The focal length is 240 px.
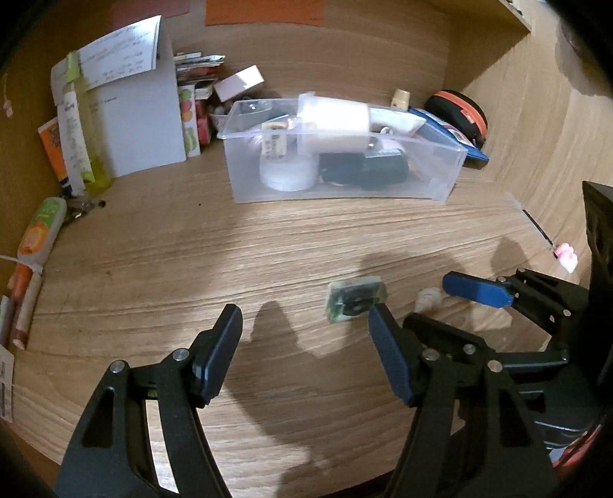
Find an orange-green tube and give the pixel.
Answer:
(38, 233)

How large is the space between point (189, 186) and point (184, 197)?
2.1 centimetres

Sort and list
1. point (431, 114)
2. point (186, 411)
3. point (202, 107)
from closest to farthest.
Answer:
1. point (186, 411)
2. point (202, 107)
3. point (431, 114)

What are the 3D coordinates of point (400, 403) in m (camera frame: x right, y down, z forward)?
(0.053, 0.088, 0.105)

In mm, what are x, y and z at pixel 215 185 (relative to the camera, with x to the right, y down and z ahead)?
(-102, -70, 244)

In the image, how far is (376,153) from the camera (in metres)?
0.201

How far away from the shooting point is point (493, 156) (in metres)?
0.337

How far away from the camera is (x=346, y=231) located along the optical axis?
0.204 m

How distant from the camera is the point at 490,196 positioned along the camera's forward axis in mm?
301

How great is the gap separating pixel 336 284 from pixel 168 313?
112 millimetres

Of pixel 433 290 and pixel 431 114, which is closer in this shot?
pixel 433 290

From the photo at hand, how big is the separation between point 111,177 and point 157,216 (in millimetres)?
173

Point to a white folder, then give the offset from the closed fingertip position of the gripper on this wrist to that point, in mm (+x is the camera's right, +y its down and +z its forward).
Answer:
[141, 115], offset (-218, -211, 88)

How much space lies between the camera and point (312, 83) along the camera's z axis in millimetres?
364

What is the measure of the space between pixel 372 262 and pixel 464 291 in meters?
0.078

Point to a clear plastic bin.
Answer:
(440, 184)

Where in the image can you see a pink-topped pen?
(565, 256)

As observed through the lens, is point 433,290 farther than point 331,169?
No

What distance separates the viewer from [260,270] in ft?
0.550

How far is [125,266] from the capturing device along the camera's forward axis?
0.510 feet

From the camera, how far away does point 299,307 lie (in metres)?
0.149
